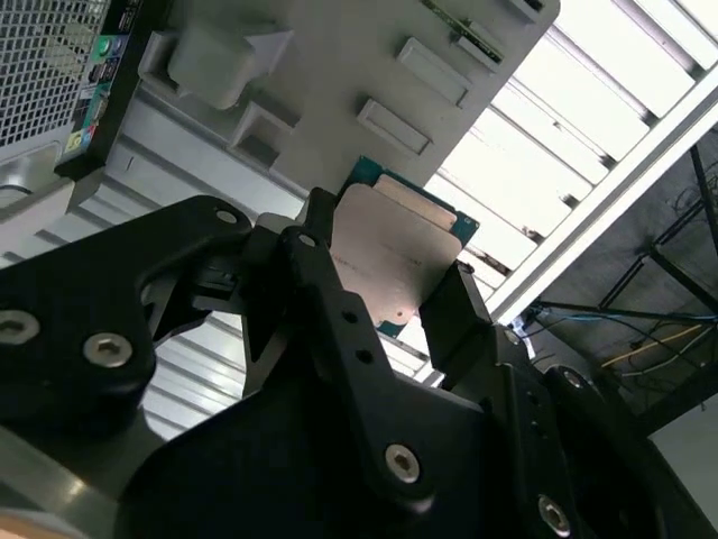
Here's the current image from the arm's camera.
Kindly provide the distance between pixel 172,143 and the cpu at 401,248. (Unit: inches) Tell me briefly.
Roughly 10.7 in in a straight line.
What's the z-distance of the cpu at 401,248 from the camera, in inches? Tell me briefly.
Close to 5.6 in.
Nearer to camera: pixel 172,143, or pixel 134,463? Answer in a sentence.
Pixel 134,463 is closer to the camera.
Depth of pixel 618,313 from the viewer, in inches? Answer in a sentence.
That's 48.1 in.
